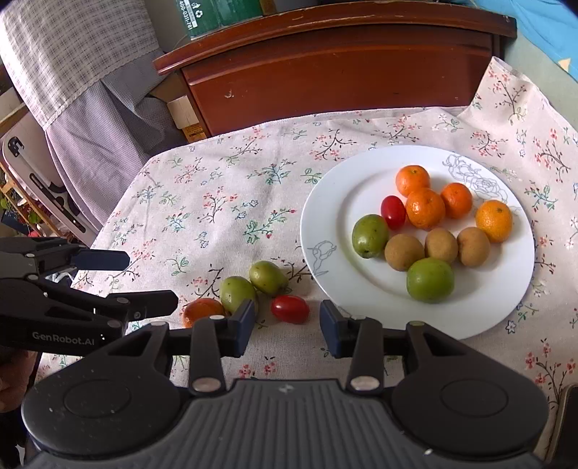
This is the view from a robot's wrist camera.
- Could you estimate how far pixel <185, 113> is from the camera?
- 50.6 centimeters
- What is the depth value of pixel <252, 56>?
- 28.8 centimeters
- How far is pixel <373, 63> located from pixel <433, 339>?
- 32.5 centimeters
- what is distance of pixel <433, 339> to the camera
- 7.5 centimeters
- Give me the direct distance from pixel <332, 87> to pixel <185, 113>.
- 34.8 centimeters
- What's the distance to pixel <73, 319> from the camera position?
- 9.9 centimeters
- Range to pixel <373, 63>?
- 26.7 centimeters
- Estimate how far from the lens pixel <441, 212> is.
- 18.1 centimeters
